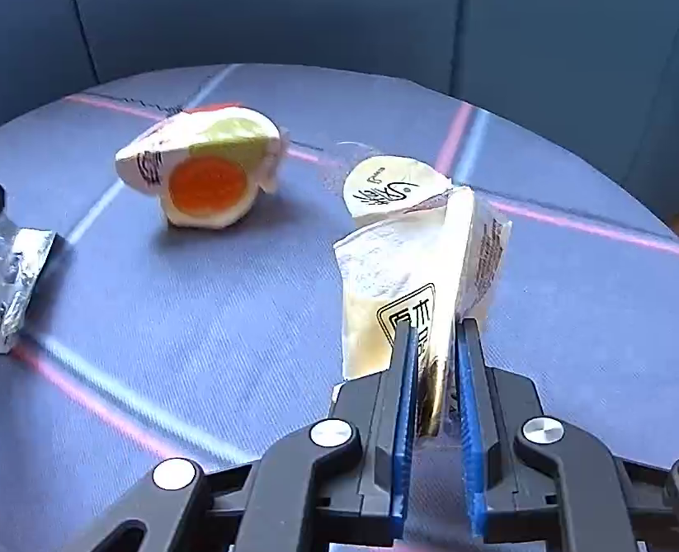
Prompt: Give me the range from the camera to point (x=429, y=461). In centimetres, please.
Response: 16.2 centimetres.

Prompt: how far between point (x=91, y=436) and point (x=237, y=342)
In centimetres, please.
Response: 7.1 centimetres.

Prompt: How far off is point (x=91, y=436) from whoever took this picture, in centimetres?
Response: 17.3 centimetres.

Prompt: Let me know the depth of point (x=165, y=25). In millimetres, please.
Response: 389 millimetres.

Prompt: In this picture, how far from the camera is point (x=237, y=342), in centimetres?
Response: 19.5 centimetres.

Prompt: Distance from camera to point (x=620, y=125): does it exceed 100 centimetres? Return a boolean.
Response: False

